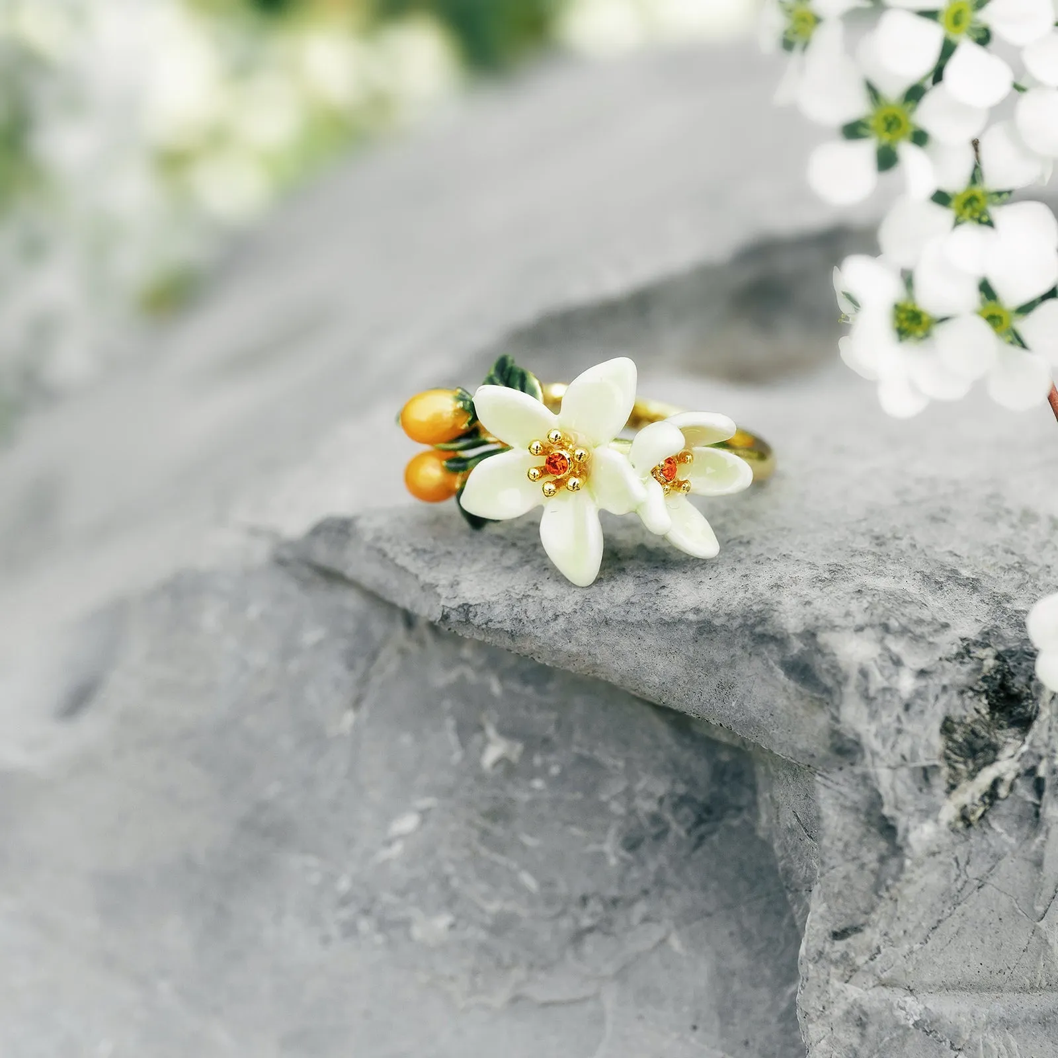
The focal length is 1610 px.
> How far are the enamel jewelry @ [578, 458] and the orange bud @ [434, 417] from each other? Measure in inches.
0.5 inches
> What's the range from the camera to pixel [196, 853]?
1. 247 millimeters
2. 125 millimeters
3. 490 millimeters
2.
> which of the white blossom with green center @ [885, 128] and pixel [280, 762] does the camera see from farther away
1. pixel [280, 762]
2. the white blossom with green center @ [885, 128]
1.
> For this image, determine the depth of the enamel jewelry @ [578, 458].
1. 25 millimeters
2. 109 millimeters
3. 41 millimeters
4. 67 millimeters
2.
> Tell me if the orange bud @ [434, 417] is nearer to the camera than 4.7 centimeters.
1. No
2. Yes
1.
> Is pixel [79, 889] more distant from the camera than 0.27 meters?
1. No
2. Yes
1.
